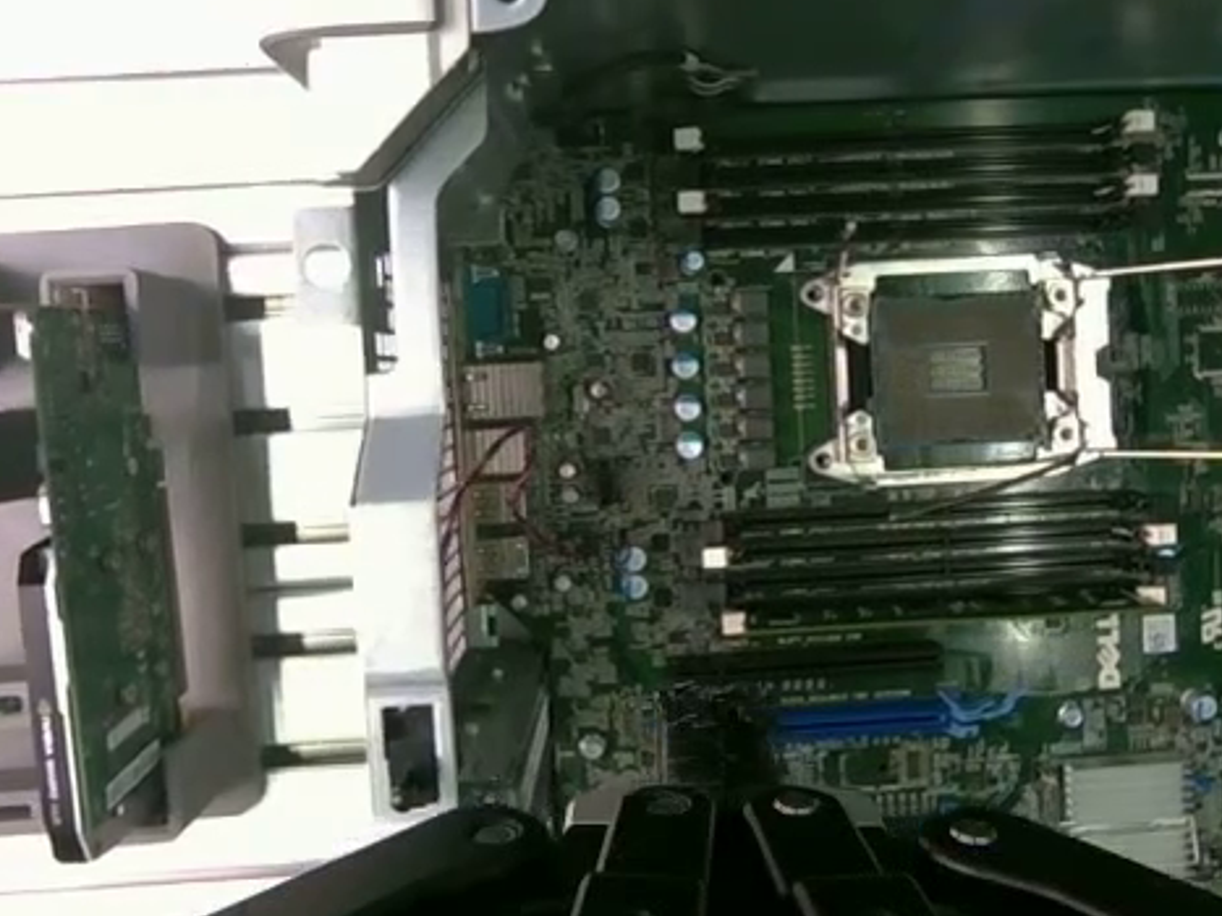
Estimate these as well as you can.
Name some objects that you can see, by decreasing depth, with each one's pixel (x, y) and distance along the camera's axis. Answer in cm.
- blue plastic part: [948, 713], 34.6 cm
- blue plastic part: [488, 299], 33.6 cm
- black cable: [584, 87], 30.2 cm
- green computer motherboard: [98, 595], 29.5 cm

